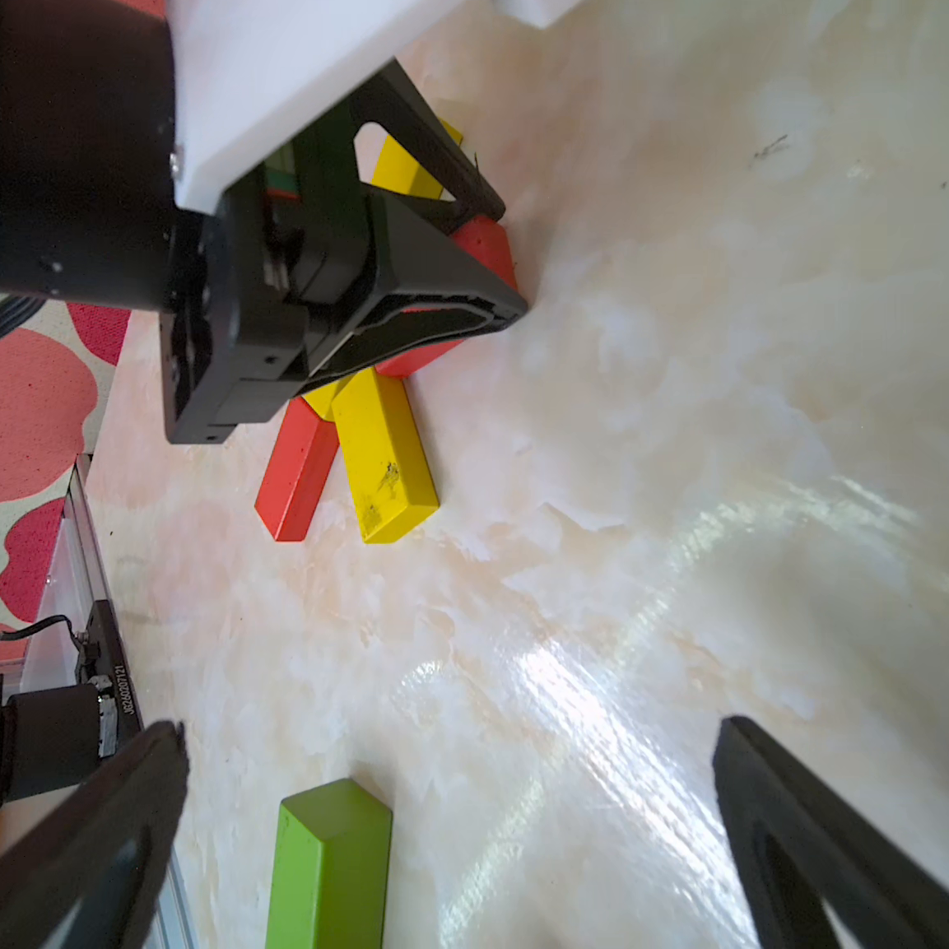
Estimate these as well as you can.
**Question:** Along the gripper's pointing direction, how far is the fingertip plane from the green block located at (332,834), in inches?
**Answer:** About 1.8 in.

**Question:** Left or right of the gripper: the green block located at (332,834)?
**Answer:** Left for the green block located at (332,834).

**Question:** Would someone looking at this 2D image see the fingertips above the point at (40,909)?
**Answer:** Yes.

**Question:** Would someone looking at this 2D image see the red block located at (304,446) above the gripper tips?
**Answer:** Yes.

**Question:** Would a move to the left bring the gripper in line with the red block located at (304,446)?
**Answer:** Yes.

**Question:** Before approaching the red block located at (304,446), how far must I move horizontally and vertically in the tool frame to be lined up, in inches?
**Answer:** Move 2.5 in left and 1.0 in down.

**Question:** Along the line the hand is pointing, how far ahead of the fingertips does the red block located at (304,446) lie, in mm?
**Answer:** Approximately 156 mm.

